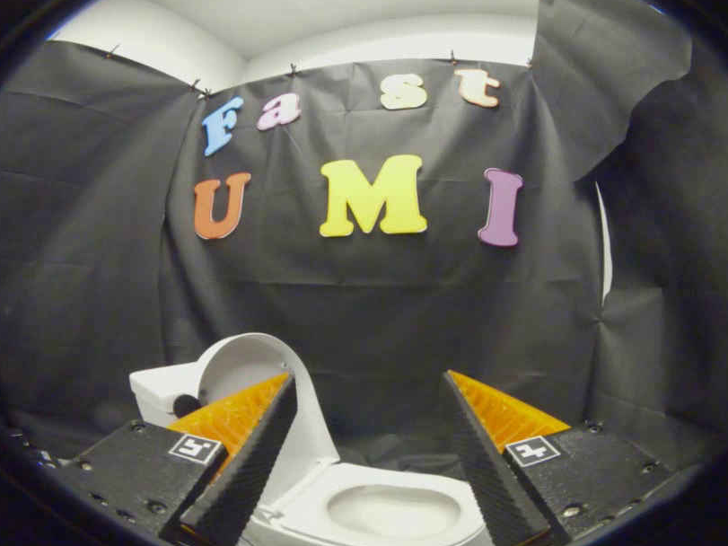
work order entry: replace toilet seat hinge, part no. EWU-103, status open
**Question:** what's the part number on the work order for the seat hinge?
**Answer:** EWU-103

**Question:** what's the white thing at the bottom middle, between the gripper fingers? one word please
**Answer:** toilet

**Question:** i need the depth for pixel x=434, y=358
Roughly is fine.
**Answer:** Approx. 38 inches

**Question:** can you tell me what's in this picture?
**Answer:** a two-fingered gripper with orange and black fingers reaches toward a white toilet with its lid up, in front of black sheeting with colorful letters spelling fast umi.

**Question:** What is the depth value of pixel x=574, y=383? Roughly is fine.
**Answer:** Approx. 29 inches

**Question:** What's the range from the camera to the point at x=376, y=314? Roughly is fine.
**Answer:** Approx. 40 inches

